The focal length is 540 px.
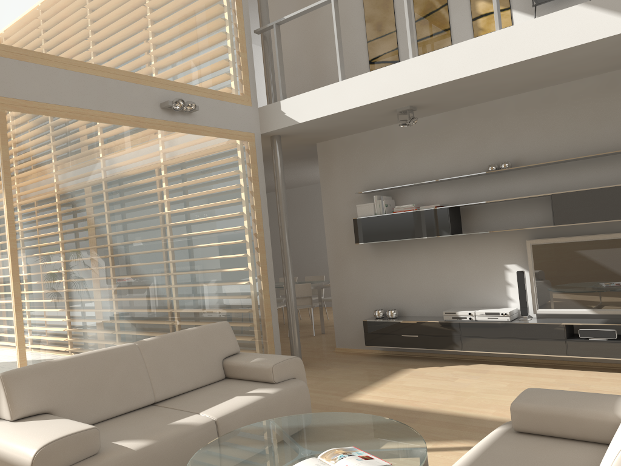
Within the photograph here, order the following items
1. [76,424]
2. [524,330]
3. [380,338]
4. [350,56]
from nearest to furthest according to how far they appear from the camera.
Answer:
[76,424]
[524,330]
[380,338]
[350,56]

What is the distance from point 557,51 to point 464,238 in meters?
2.22

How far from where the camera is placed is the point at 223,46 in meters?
5.76

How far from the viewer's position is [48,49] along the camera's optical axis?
167 inches

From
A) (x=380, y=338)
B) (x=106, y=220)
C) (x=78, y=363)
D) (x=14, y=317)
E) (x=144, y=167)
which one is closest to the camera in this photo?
(x=78, y=363)

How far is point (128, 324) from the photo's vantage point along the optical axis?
4.59m

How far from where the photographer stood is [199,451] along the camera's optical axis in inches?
112

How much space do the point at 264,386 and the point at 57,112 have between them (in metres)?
2.68

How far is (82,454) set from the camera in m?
2.74

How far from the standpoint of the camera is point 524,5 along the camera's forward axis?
5314mm

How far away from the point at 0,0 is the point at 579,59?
14.9ft

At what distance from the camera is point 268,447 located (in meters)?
2.81

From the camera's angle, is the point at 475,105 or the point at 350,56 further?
the point at 350,56

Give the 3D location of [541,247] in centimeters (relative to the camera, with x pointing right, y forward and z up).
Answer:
(224, 523, -14)

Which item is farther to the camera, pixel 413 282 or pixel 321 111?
pixel 413 282

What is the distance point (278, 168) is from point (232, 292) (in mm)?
1567

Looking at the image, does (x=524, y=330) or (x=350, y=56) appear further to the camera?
(x=350, y=56)

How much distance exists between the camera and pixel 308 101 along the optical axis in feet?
18.5

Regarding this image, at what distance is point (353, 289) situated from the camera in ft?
22.1

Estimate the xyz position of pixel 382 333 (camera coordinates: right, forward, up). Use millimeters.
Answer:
(827, 6140, -1146)

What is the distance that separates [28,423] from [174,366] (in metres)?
1.07

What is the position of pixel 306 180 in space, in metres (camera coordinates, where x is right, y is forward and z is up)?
(-0.08, 10.96, 1.07)

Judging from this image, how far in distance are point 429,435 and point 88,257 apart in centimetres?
296
